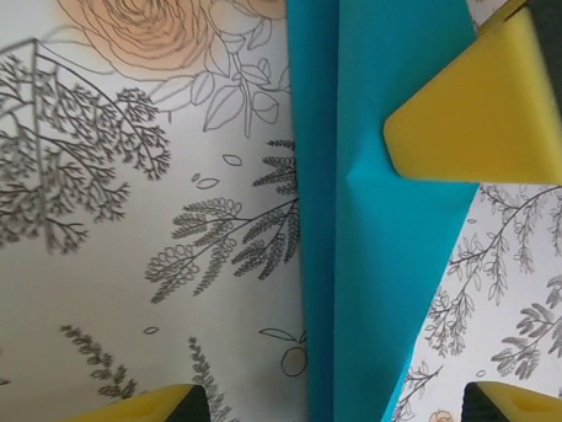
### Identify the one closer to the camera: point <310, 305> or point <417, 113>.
Point <417, 113>.

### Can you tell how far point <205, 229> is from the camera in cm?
12.6cm.

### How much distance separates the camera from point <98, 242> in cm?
11.2cm.

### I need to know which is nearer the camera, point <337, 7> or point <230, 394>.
Point <230, 394>.

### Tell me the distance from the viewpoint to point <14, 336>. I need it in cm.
10.1cm.

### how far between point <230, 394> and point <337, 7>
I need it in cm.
12.3cm.

